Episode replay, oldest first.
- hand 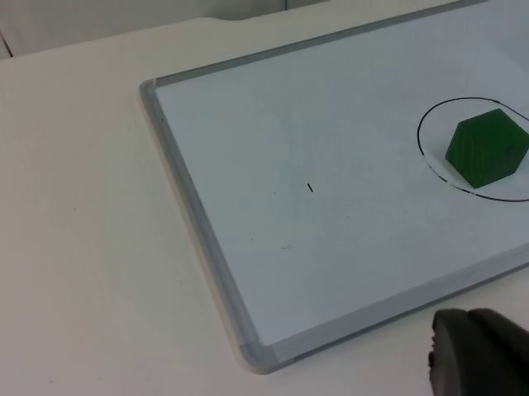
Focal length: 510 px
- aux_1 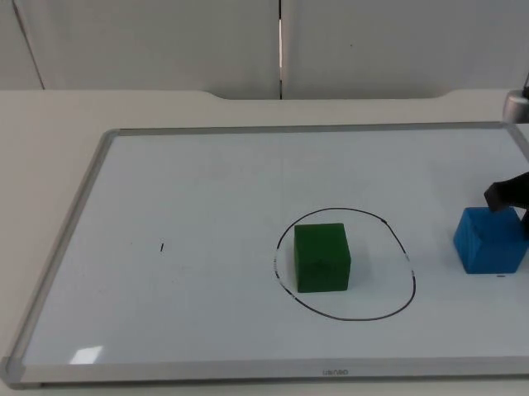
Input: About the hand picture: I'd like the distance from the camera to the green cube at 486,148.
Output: Approx. 471 mm.
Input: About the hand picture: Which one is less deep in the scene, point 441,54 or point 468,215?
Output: Point 468,215.
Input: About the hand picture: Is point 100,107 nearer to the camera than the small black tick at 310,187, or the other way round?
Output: The small black tick at 310,187.
